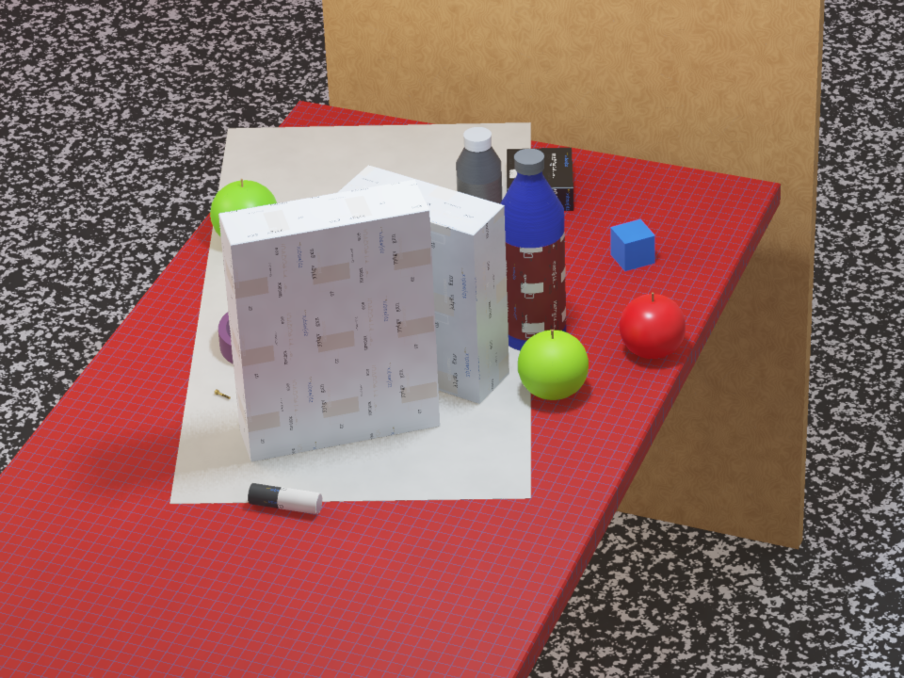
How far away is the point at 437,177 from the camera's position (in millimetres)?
3419

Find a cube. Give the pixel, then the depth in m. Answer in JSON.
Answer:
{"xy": [633, 245], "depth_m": 3.238}

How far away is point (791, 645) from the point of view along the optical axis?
3.671 metres

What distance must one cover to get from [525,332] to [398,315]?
217 millimetres

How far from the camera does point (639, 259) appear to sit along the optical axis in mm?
3252

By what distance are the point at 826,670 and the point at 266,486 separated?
3.181 feet

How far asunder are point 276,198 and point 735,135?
0.541m

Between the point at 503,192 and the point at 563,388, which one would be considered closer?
the point at 563,388

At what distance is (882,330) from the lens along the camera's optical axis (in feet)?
13.757

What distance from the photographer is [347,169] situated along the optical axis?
3438 millimetres

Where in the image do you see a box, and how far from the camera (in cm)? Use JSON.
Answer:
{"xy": [331, 318], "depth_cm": 293.2}

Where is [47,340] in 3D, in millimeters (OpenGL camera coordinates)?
(-568, -2, -4247)

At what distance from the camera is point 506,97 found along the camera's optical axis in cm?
358.8

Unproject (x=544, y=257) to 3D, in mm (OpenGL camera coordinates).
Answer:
(94, 83, -3072)

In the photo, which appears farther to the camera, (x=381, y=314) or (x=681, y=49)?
(x=681, y=49)

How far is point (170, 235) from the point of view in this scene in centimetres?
445.1

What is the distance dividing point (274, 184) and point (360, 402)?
0.497 meters

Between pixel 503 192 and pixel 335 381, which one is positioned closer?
pixel 335 381

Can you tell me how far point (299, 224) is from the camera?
2876 millimetres
